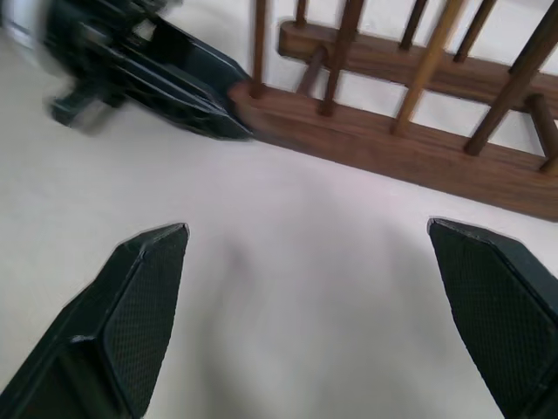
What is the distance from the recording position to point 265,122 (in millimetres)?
176

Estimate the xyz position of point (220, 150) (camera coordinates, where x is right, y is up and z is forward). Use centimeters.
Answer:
(-2.9, 3.1, 18.3)

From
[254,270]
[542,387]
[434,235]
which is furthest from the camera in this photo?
[254,270]

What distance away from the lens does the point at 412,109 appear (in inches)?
6.03

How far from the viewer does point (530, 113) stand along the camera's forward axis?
0.206 metres

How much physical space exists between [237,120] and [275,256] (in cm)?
7.6

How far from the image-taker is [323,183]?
175 mm

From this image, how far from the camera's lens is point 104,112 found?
0.192 meters

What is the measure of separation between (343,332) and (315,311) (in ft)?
0.041

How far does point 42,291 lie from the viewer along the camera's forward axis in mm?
131

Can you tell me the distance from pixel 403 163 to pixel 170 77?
0.396 feet

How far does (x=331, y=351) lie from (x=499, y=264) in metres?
0.070

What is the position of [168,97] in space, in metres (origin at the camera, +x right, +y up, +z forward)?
(-0.051, 0.054, 0.166)

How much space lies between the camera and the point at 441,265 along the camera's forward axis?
9.6cm

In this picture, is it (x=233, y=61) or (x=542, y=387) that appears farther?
(x=233, y=61)

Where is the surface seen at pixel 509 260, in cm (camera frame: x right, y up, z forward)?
(4.7, -1.0, 6.9)

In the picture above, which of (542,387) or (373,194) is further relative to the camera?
(373,194)

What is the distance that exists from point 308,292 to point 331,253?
22 mm

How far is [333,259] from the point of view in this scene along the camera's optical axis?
0.478ft

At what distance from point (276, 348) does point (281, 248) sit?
4.2cm

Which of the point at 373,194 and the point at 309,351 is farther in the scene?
the point at 373,194

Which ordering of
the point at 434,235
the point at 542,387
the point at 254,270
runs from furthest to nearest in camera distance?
the point at 254,270 → the point at 434,235 → the point at 542,387

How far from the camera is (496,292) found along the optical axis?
7.1 cm
